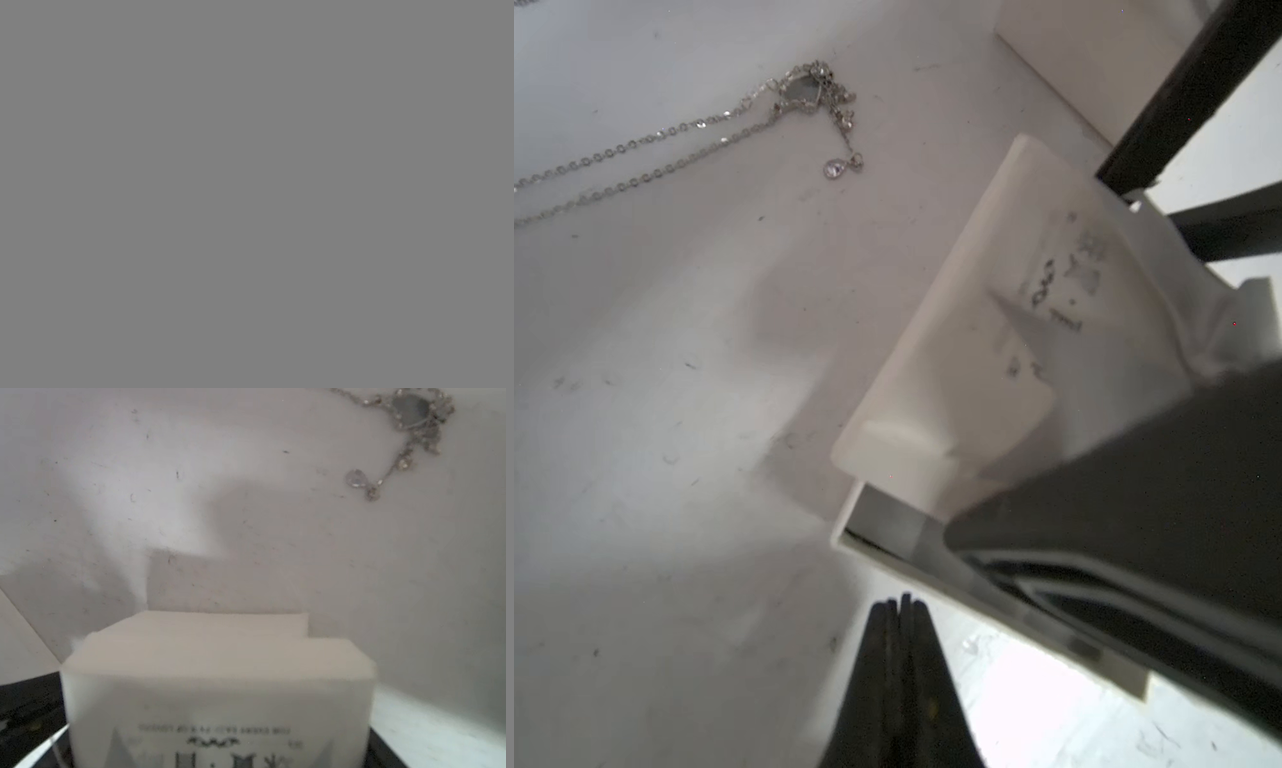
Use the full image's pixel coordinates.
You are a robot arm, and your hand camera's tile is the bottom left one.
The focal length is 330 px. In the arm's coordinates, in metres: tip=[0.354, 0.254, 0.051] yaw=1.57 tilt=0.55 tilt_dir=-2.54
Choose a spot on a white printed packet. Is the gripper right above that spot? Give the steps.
White printed packet: at (216, 688)
Going straight down, the gripper lands at: (221, 728)
Gap right in the picture: about 0.006 m
Gap up in the picture: about 0.021 m
Picture right, in the arm's axes = (cos(yaw), sin(yaw)) = (cos(1.57), sin(1.57)) = (0.001, 1.000)
Picture up, in the arm's axes = (-sin(yaw), cos(yaw)) = (-1.000, 0.001)
Move = gap right * picture right + gap up * picture up = 0.006 * (0.001, 1.000) + 0.021 * (-1.000, 0.001) = (-0.021, 0.006) m
Target = tip + move = (0.354, 0.254) + (-0.021, 0.006) = (0.333, 0.260) m
Length of the move = sqrt((-0.021)^2 + 0.006^2) = 0.022 m
Lined up (within 0.02 m)? 0.022 >= 0.02, so no
